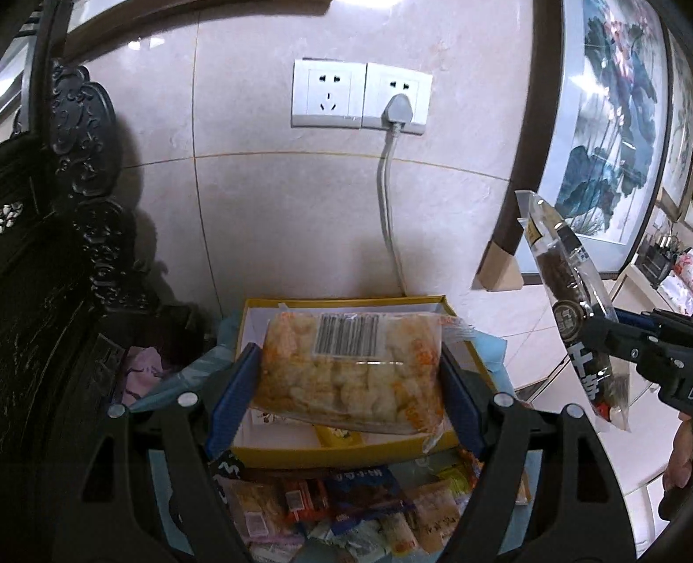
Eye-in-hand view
Query: which one closer to camera, the spot at x=411, y=276 or the double socket at x=360, y=95?
Result: the double socket at x=360, y=95
Query: Looking at this photo, what's the depth of the yellow-rimmed open box at x=327, y=455?
Result: roughly 23.9cm
Query: Let me know the depth of the spot at x=180, y=182.
Result: roughly 30.4cm
Query: Say the depth of the spot at x=269, y=429.
Result: roughly 32.7cm
Query: If I'm looking through this camera, how far away is the spot at x=184, y=330?
Result: roughly 35.7cm
